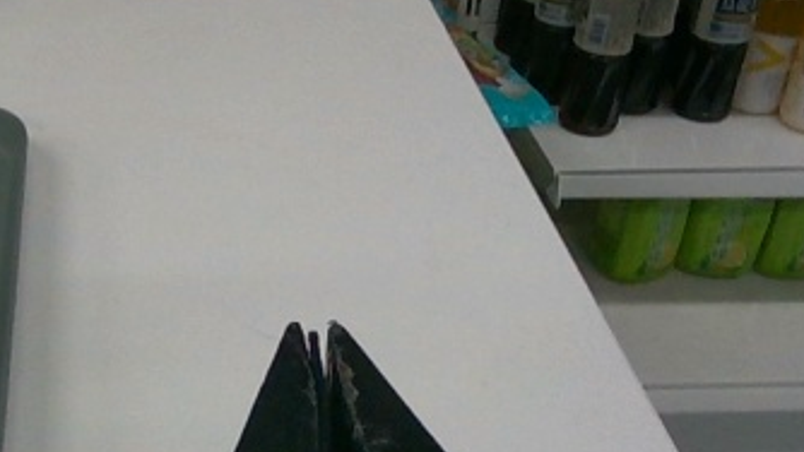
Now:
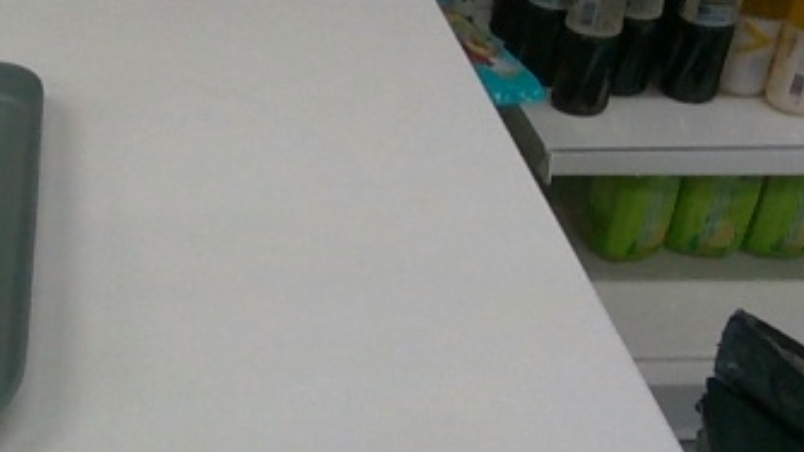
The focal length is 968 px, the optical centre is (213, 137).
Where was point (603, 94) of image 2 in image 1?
[612, 114]
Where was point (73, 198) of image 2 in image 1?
[58, 259]
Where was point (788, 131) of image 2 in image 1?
[803, 151]
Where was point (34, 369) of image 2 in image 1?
out of view
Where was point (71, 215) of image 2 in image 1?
[55, 279]
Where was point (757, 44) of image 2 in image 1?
[771, 62]
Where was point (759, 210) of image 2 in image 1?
[772, 230]
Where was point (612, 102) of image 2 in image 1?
[622, 121]
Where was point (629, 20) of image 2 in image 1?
[639, 38]
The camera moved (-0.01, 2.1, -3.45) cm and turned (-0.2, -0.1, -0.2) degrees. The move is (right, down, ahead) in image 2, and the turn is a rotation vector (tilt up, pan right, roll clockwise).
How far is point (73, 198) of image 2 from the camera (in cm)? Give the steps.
Match in image 1: (58, 259)
Lens distortion: small
With the camera's turn undone = (58, 259) rotated by (0.2, 0.1, 0.2) degrees = (59, 255)
Shift in y = 255 - 198 = 57 px
Pixels from centre = 255 - 137 = 118 px
Depth = (focal length * move down - pixels from centre * move ahead) / shift = (968 * 2.1 - 118 * (-3.45)) / 57 = (2032.8 - (-407.1)) / 57 = 2439.9 / 57 = 42.8 cm
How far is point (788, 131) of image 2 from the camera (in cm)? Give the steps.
Match in image 1: (803, 151)
Lens distortion: too large to triangulate
Depth ≈ 107.7 cm
